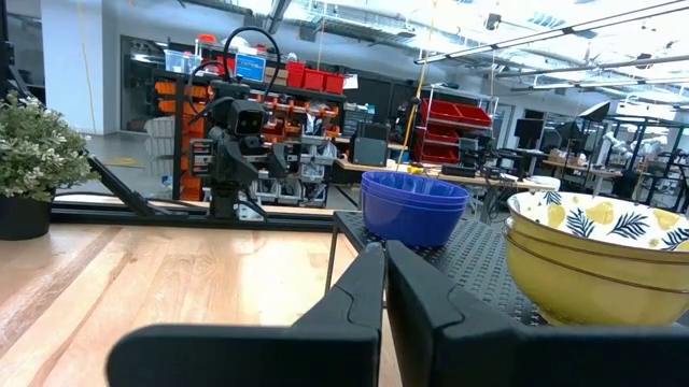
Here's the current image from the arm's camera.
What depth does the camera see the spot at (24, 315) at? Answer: 0.372 m
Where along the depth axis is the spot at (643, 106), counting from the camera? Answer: 4.672 m
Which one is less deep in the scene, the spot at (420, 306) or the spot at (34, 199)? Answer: the spot at (420, 306)
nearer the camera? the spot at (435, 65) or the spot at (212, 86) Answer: the spot at (212, 86)
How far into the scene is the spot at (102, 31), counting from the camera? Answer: 4.391 m
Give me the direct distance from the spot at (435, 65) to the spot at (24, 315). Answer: 5.278 m
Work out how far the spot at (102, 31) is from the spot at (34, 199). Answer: 5.162 m
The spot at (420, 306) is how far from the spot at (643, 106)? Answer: 6.226 m
